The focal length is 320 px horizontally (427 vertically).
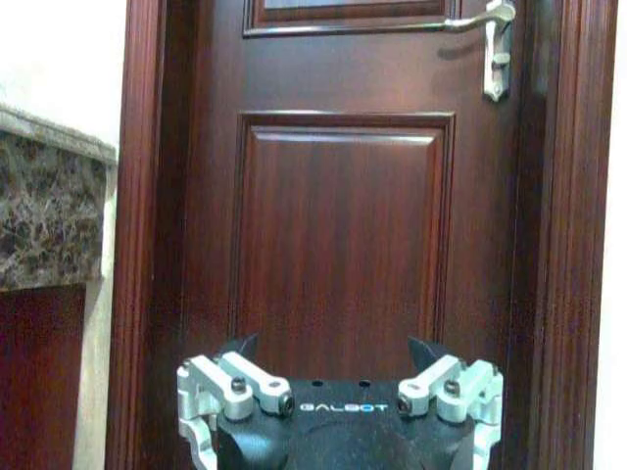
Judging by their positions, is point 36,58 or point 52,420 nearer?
point 52,420

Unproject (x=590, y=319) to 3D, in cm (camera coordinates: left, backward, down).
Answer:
(-39.3, -45.9, 9.1)

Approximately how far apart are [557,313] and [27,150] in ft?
2.71

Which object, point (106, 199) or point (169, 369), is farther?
point (169, 369)

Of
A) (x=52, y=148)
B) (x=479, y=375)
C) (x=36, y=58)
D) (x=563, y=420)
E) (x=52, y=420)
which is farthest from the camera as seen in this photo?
(x=36, y=58)

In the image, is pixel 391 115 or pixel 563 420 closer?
pixel 563 420

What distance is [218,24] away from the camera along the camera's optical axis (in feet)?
2.34

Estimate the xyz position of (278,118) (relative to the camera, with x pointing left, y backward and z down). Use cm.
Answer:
(8.7, -68.4, -19.0)

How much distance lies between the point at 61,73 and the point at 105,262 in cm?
31.0

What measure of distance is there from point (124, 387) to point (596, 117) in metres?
0.86

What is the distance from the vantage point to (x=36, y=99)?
0.66 metres

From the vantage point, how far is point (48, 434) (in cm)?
59.7

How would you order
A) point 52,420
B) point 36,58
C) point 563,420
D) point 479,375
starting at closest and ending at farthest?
point 479,375 → point 563,420 → point 52,420 → point 36,58

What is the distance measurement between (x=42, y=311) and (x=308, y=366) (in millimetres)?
491

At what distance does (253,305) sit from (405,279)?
323 mm

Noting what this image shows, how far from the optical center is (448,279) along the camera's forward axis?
0.61 m

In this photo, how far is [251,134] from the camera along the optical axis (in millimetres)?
696

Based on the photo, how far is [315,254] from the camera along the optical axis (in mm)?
665

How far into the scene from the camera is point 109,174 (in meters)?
0.62

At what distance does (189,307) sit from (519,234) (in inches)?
26.69

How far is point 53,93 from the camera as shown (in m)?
0.65

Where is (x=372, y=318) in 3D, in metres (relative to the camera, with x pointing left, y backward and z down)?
(-0.108, -0.641, 0.124)

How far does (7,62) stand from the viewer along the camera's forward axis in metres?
0.68
